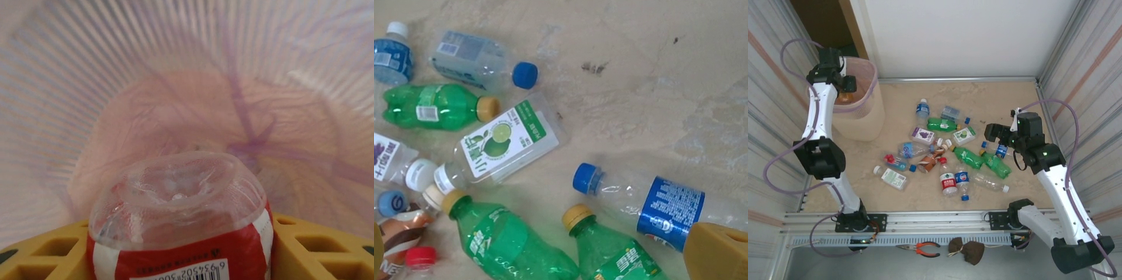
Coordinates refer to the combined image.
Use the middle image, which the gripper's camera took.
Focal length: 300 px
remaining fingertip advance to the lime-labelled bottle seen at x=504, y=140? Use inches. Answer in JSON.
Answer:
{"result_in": 8.8}
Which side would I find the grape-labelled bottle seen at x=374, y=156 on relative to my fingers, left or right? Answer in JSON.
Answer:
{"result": "left"}
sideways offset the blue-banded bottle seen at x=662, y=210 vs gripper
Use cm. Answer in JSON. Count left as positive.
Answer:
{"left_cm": -10.7}
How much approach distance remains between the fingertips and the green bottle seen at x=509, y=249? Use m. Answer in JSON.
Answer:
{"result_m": 0.130}
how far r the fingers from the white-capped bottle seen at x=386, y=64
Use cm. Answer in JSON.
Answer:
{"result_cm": 40.7}
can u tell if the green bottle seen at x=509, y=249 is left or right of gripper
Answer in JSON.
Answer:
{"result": "left"}
